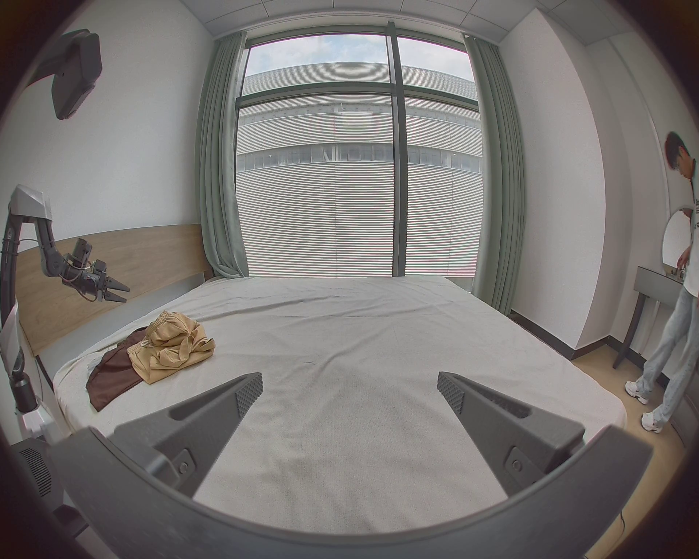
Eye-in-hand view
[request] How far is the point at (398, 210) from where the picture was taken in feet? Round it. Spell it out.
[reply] Five feet.
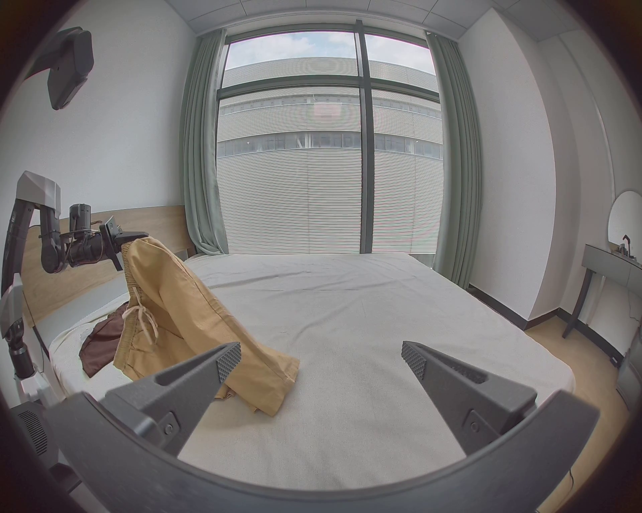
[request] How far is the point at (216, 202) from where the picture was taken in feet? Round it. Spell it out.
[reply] Four feet.
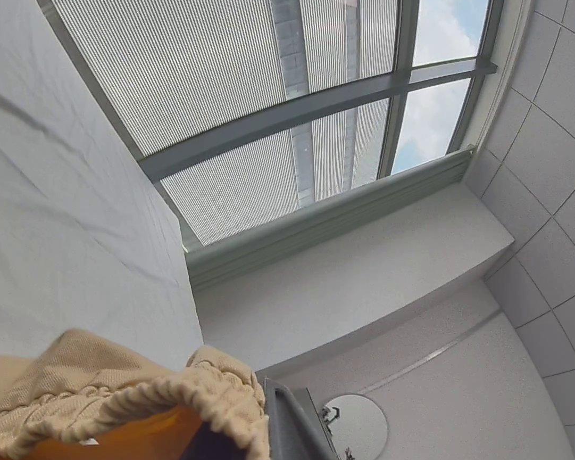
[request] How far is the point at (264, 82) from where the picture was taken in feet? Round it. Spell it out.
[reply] Four feet.
